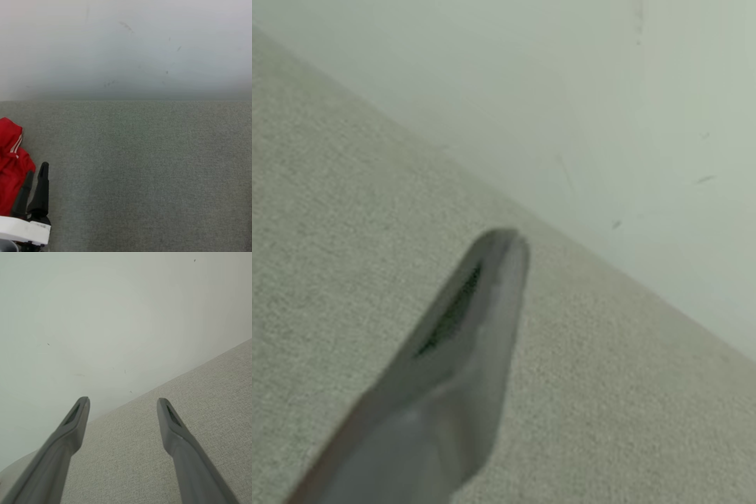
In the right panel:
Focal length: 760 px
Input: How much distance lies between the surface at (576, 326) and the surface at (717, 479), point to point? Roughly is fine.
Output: 10 centimetres
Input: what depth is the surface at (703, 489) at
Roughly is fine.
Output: 35 centimetres
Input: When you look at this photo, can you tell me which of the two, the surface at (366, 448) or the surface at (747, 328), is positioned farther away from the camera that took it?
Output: The surface at (747, 328)
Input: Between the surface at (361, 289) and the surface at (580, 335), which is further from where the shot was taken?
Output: The surface at (580, 335)
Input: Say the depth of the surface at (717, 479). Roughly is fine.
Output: 36 centimetres
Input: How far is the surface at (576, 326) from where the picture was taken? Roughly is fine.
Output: 38 centimetres
